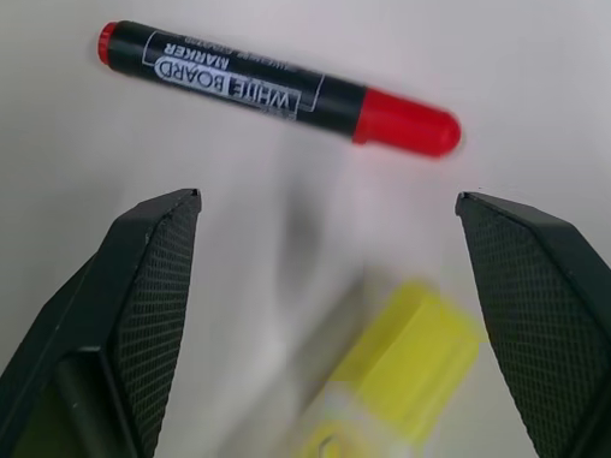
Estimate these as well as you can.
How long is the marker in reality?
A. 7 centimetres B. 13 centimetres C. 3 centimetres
B
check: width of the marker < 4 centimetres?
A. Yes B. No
A
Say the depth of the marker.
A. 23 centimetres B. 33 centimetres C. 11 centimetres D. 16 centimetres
D
